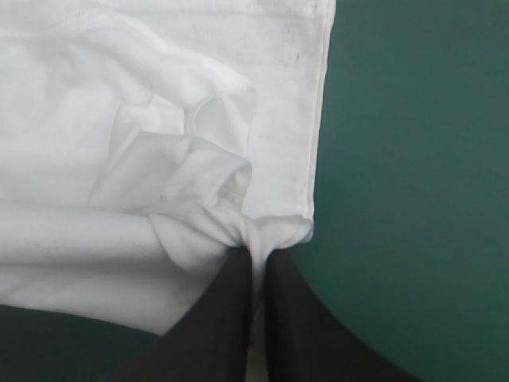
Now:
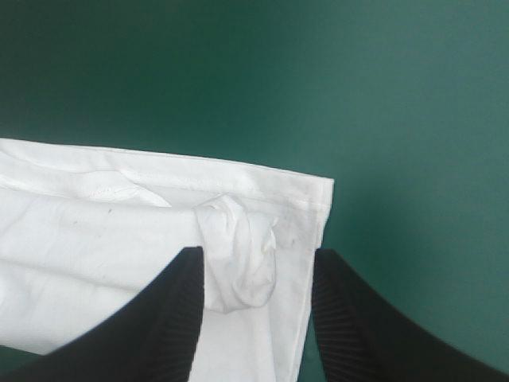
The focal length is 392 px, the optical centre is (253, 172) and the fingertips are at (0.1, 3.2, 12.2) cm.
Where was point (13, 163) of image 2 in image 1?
out of view
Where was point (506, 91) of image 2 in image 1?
out of view
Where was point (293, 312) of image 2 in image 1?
[301, 128]
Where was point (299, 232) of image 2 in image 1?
[304, 44]
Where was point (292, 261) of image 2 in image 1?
[297, 77]
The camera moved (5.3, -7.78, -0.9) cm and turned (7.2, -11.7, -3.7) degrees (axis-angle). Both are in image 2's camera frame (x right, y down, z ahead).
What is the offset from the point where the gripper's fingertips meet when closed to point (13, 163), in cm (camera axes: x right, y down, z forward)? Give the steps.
Match in image 1: out of view, so can't triangulate
Depth ≈ 29.8 cm
Right of the camera = (x - centre x) · depth / focal length = (13 - 253) · 29.8 / 392 = -18.2 cm
Down from the camera = (y - centre y) · depth / focal length = (163 - 172) · 29.8 / 392 = -0.7 cm
From the fingertips = (right, down, depth) - fingertips = (-18.2, -0.7, 29.8) - (0.1, 3.2, 12.2) = (-18.3, -3.9, 17.6) cm
Between the fingers? no
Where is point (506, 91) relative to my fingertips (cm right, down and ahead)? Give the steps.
Match in image 1: out of view, so can't triangulate
Depth ≈ 21.7 cm
Right of the camera ≈ 13.8 cm
Down from the camera ≈ -4.5 cm
From the fingertips = (right, down, depth) - fingertips = (13.8, -4.5, 21.7) - (0.1, 3.2, 12.2) = (13.7, -7.7, 9.5) cm
Between the fingers? no
